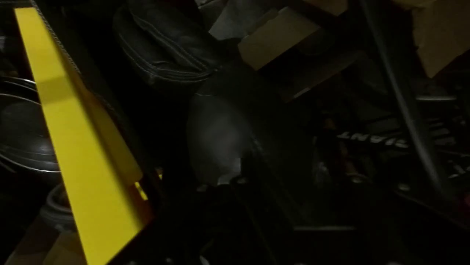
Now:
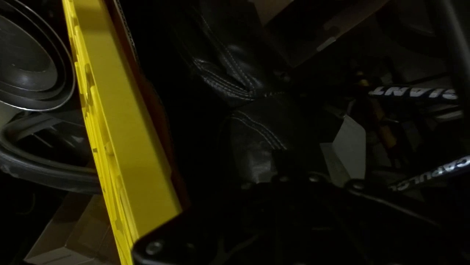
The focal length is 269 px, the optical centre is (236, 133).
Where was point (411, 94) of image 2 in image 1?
[371, 140]
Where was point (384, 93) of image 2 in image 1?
[350, 138]
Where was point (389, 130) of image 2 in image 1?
[352, 165]
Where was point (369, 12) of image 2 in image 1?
[338, 71]
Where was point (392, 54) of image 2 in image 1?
[351, 96]
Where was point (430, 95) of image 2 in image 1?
[386, 143]
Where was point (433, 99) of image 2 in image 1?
[388, 146]
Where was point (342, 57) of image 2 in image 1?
[310, 97]
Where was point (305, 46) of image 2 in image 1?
[284, 93]
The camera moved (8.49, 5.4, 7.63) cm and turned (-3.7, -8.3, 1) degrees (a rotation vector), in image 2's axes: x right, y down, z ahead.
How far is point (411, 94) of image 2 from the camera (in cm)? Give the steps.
Same point in image 1: (371, 140)
Lens distortion: small
With the camera's turn undone = (371, 140) rotated by (3.7, 8.3, -1) degrees = (424, 120)
Disparity in y = 120 - 94 = 26 px
Pixels from centre = 120 - 133 = -13 px
Depth = (focal length * move down - pixels from centre * move ahead) / disparity = (269 * 5.4 - (-13) * 7.63) / 26 = (1452.6 - (-99.19)) / 26 = 1551.79 / 26 = 59.7 cm
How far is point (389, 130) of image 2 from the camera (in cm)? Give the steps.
Same point in image 1: (352, 165)
Lens distortion: small
With the camera's turn undone = (352, 165) rotated by (3.7, 8.3, -1) degrees = (401, 147)
Disparity in y = 147 - 130 = 17 px
Pixels from centre = 147 - 133 = 14 px
Depth = (focal length * move down - pixels from centre * move ahead) / disparity = (269 * 5.4 - 14 * 7.63) / 17 = (1452.6 - 106.82) / 17 = 1345.78 / 17 = 79.2 cm
